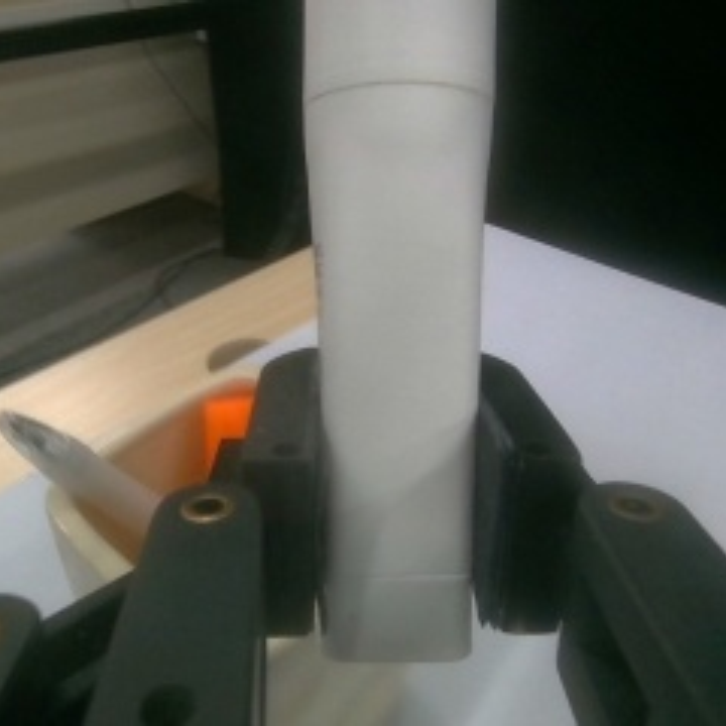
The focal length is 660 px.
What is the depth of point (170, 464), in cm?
19.4
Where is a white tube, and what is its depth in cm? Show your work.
Pixel: (397, 304)
Edges: (319, 329), (479, 329)
Apparent size = 479 - 319 = 160 px
Actual size ≈ 2.1 cm
Distance from the camera = focal length · actual size / apparent size = 660 · 2.1 / 160 = 8.7 cm
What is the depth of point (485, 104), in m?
0.084
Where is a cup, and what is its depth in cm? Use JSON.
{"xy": [134, 485], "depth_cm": 17.0}
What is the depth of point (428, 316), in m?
0.085
